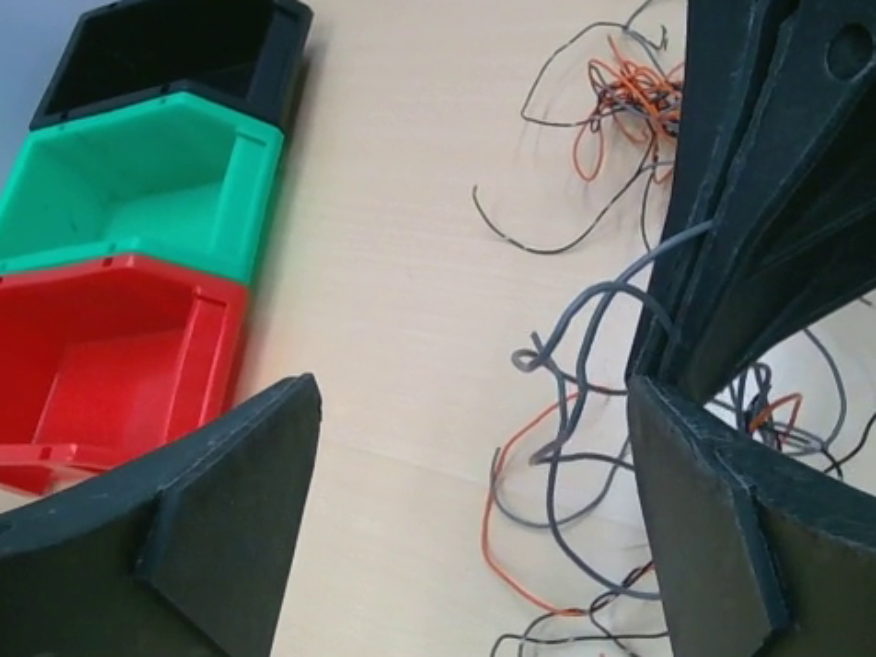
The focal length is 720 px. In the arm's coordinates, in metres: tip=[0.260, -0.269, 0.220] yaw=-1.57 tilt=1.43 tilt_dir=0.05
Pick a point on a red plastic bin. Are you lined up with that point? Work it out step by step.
Red plastic bin: pixel (72, 368)
Spot straight below the gripper: (652, 569)
Gap right in the picture ≈ -0.377 m
Gap up in the picture ≈ 0.153 m
Picture right, in the arm's axes = (cos(yaw), sin(yaw)) = (cos(-1.57), sin(-1.57)) = (0.001, -1.000)
Picture up, in the arm's axes = (-sin(yaw), cos(yaw)) = (1.000, 0.001)
Move = gap right × picture right + gap up × picture up = -0.377 × (0.001, -1.000) + 0.153 × (1.000, 0.001) = (0.153, 0.377) m
New position = tip + move = (0.260, -0.269) + (0.153, 0.377) = (0.413, 0.108) m
Distance to move = √(0.153² + 0.377²) = 0.407 m
Lined up (within 0.02 m)? 0.407 ≥ 0.02, so no
